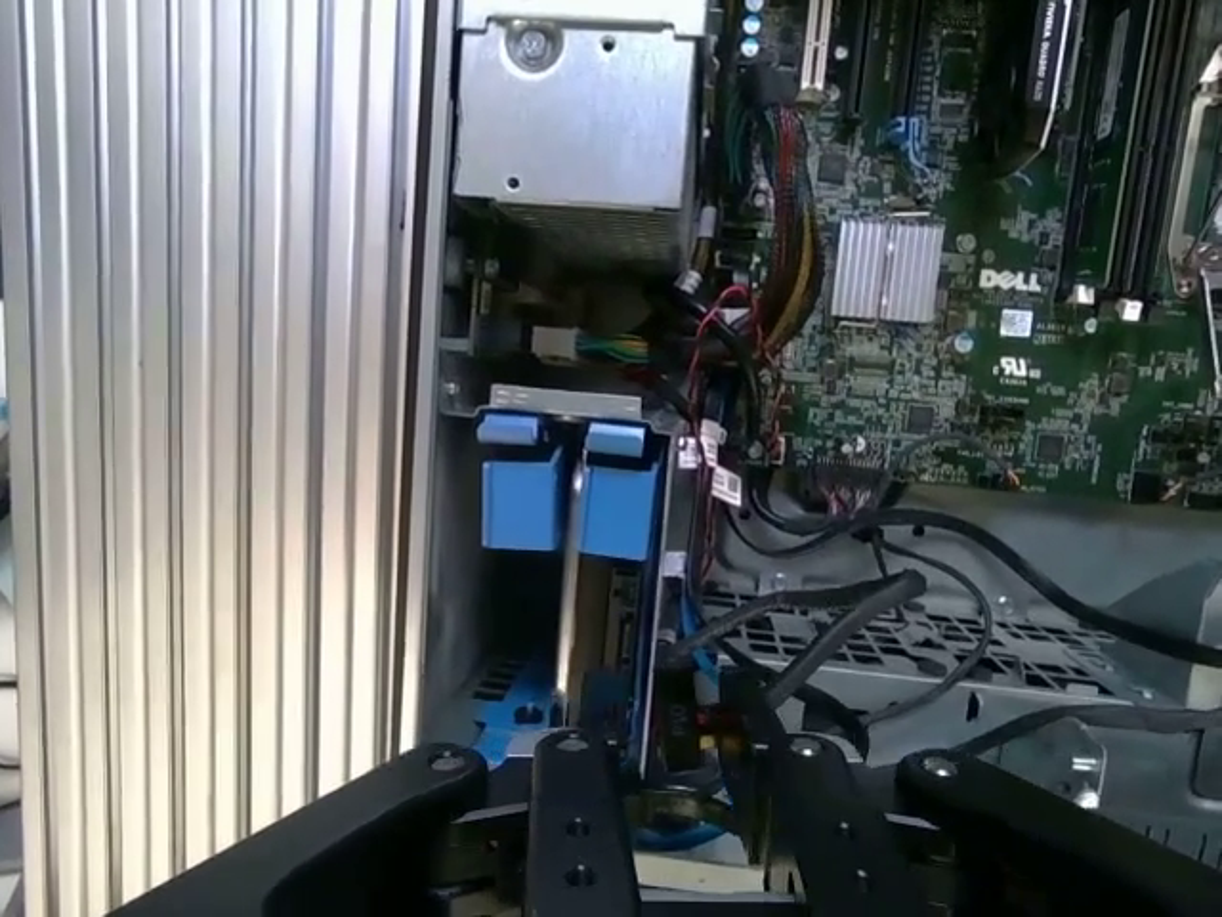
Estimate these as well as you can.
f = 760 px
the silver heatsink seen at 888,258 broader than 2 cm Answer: Yes
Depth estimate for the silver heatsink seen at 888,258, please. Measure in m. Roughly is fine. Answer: Around 0.33 m
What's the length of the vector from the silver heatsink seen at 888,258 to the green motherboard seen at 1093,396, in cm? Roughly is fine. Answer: Around 11 cm
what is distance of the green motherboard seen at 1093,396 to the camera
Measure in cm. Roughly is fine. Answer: Around 33 cm
